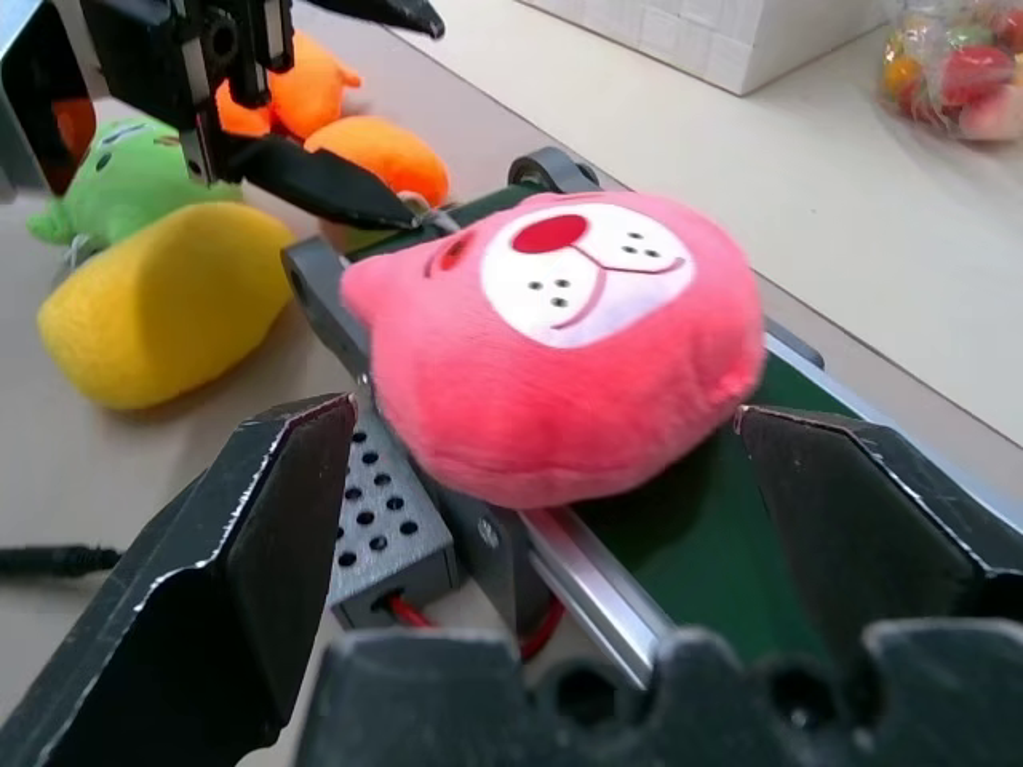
- Give me a length estimate for the toy near [176, 302]. Answer in centimeters. A rough figure will do. Don't use digits.
- Eleven centimetres.
- Compute the depth of the toy near [176, 302] in camera coordinates. Answer in centimeters. A rough figure will do. Don't use digits.
- Twenty-five centimetres.
- Quick check: width of the toy near [176, 302], in centimeters? A rough figure will do. Don't use digits.
- Seven centimetres.
